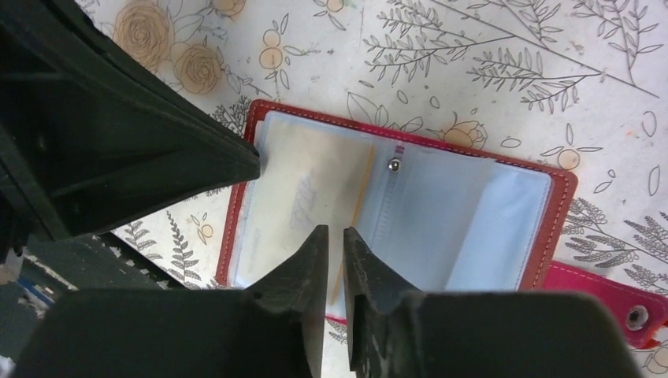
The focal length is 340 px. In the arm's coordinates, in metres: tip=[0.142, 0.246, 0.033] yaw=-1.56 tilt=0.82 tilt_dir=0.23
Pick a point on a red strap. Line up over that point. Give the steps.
Red strap: at (620, 297)
Spot straight below the gripper: (348, 223)
Error right in the image ≈ 0.112 m
Error up in the image ≈ -0.021 m
Image right, in the arm's axes = (cos(yaw), sin(yaw)) = (cos(-1.56), sin(-1.56)) = (0.011, -1.000)
Image up, in the arm's axes = (-sin(yaw), cos(yaw)) = (1.000, 0.011)
Move = error right · image right + error up · image up = 0.112 · (0.011, -1.000) + (-0.021) · (1.000, 0.011) = (-0.020, -0.112) m
New position = tip + move = (0.142, 0.246) + (-0.020, -0.112) = (0.122, 0.134) m
Length of the move = √((-0.020)² + (-0.112)²) = 0.114 m
Lined up before the move (within 0.02 m)? 0.114 ≥ 0.02, so no
